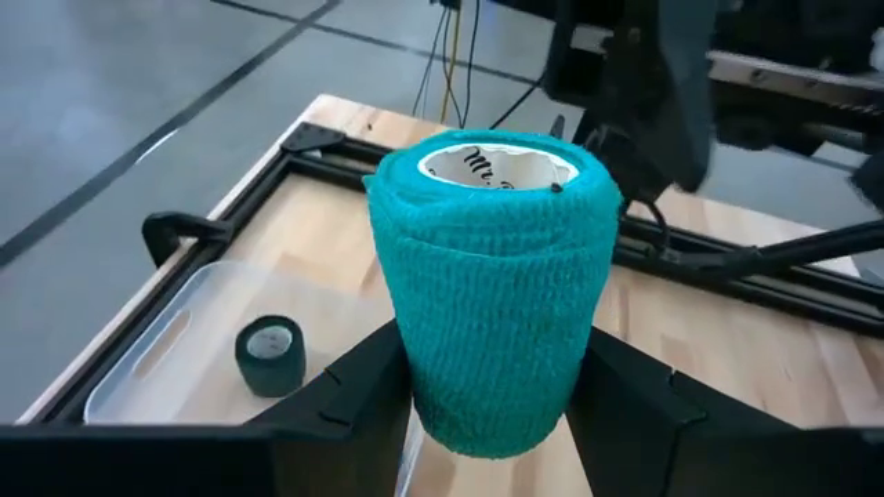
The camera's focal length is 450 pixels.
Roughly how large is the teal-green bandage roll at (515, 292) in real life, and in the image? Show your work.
True size ≈ 6.1 cm
Opposite edges: (476, 131), (550, 431)
Size in the image = √((550 − 476)² + (431 − 131)²) = 309 px
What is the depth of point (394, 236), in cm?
7.0
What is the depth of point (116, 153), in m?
1.71
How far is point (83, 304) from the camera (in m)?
1.29
